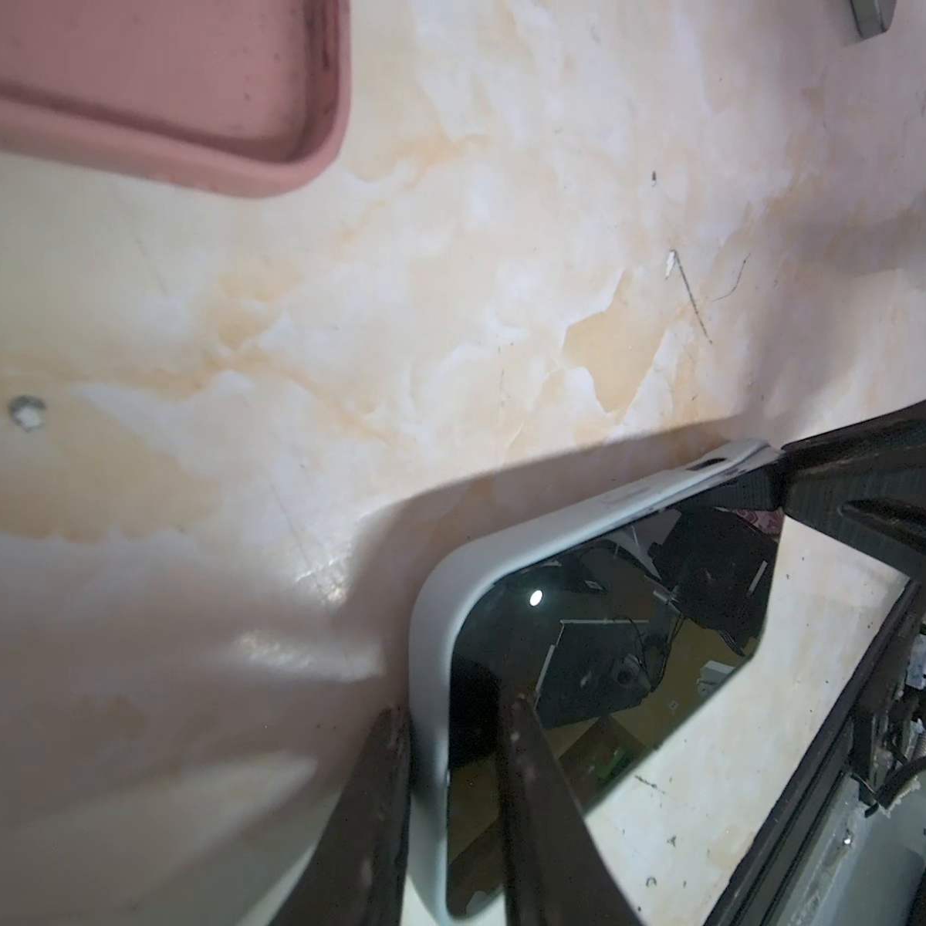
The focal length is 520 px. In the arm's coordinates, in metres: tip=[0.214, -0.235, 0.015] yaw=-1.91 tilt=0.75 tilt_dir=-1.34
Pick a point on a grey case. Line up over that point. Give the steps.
Grey case: at (427, 641)
Where the gripper would land: (446, 741)
Offset right in the image ≈ -0.006 m
Offset up in the image ≈ 0.020 m
Image right, in the arm's axes = (cos(yaw), sin(yaw)) = (cos(-1.91), sin(-1.91)) = (-0.333, -0.943)
Image up, in the arm's axes = (-sin(yaw), cos(yaw)) = (0.943, -0.333)
Move = offset right × image right + offset up × image up = -0.006 × (-0.333, -0.943) + 0.020 × (0.943, -0.333) = (0.021, -0.001) m
New position = tip + move = (0.214, -0.235) + (0.021, -0.001) = (0.235, -0.236) m
Length of the move = √(0.021² + (-0.001)²) = 0.021 m
Lined up before the move (within 0.02 m)? 0.021 ≥ 0.02, so no
